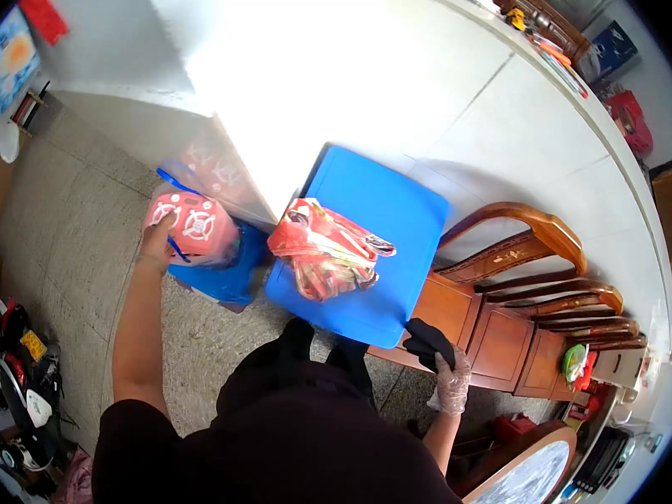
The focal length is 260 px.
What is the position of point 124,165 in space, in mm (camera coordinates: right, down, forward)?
(-1413, -587, 1220)

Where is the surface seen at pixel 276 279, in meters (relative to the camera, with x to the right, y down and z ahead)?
(-0.142, 0.065, 0.607)

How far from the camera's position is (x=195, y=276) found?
723 millimetres

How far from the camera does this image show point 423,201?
643 millimetres

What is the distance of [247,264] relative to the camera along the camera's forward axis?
2.589 feet

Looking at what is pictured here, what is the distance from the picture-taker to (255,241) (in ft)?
2.583

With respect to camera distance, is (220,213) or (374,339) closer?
(220,213)

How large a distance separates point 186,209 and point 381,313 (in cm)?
54.0

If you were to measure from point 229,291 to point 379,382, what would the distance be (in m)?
0.961

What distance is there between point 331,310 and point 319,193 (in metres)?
0.295

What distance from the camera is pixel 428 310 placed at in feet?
3.017

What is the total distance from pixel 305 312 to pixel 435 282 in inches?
21.93

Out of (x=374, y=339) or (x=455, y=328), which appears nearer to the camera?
(x=374, y=339)

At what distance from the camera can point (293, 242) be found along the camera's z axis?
52.8 centimetres

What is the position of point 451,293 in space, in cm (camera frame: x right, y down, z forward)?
(45.5, 16.1, 93.7)

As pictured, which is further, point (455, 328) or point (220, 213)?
point (455, 328)

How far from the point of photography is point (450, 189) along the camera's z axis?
599mm

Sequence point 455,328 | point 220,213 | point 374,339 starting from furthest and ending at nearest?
point 455,328
point 374,339
point 220,213

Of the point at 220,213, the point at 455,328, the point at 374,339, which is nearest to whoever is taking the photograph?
the point at 220,213

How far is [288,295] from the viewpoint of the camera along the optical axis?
0.609 metres

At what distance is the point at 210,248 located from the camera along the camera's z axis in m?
0.529

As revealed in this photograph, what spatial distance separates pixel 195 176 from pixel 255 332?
0.948 m

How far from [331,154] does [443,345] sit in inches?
20.80
